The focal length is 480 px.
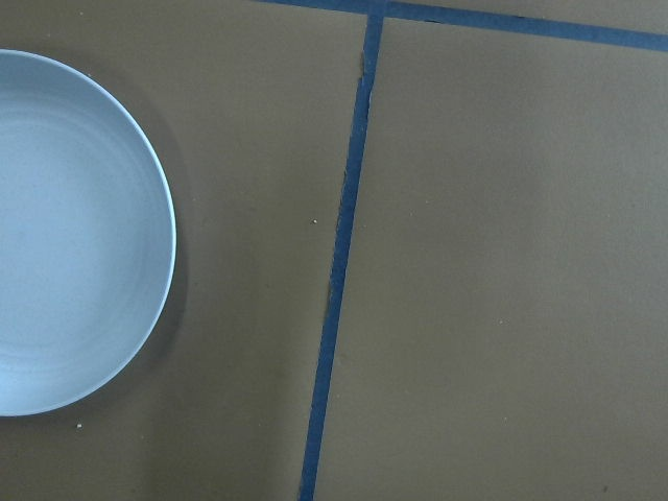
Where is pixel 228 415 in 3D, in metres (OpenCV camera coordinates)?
(-0.072, 0.113, 0.326)

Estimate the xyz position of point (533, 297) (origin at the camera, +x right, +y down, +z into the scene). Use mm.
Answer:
(129, 32, 313)

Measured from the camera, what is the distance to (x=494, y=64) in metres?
0.306

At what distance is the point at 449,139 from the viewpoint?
1.017 ft

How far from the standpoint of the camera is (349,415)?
1.057 feet

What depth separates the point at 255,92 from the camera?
12.34 inches

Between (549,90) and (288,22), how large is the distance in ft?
0.564

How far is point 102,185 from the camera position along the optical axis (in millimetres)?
315

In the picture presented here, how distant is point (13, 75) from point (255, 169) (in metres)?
0.160

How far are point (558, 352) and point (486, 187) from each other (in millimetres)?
117

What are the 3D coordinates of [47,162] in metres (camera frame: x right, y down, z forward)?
(-0.189, -0.057, 0.316)

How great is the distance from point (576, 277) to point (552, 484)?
13.9 cm

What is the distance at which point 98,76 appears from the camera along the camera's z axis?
0.318 meters

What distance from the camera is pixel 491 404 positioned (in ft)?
1.043

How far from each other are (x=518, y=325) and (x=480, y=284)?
36 mm

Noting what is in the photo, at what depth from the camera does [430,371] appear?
319mm

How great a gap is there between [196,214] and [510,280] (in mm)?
210

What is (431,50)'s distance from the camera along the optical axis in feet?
1.008
